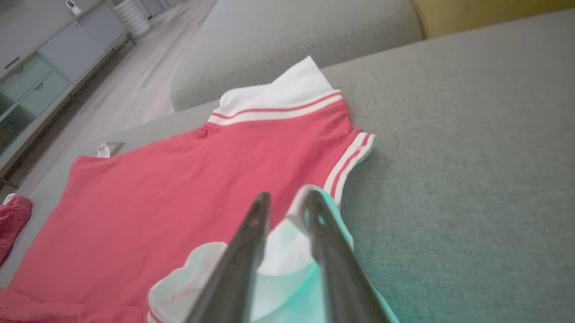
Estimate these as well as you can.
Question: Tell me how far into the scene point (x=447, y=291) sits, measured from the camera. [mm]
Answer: 110

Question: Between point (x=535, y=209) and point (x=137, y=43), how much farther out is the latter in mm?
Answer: 2563

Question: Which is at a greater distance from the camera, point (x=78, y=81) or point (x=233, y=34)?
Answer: point (x=78, y=81)

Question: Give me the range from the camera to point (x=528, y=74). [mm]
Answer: 179

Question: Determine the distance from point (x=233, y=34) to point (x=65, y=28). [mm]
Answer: 2431

